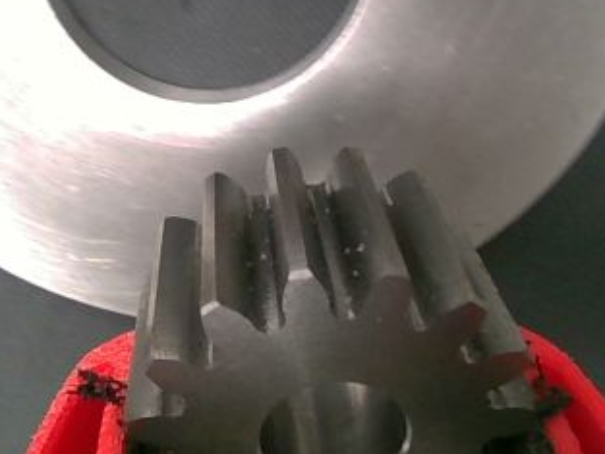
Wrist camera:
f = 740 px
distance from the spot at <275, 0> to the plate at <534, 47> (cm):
4.1
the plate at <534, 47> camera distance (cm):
11.5
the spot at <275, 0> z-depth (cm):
11.6
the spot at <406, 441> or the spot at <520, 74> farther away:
spot at <520, 74>
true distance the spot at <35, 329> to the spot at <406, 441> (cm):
9.4
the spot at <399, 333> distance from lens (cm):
7.2
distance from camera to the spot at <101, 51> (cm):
11.8
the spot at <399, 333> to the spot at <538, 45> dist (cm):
6.4
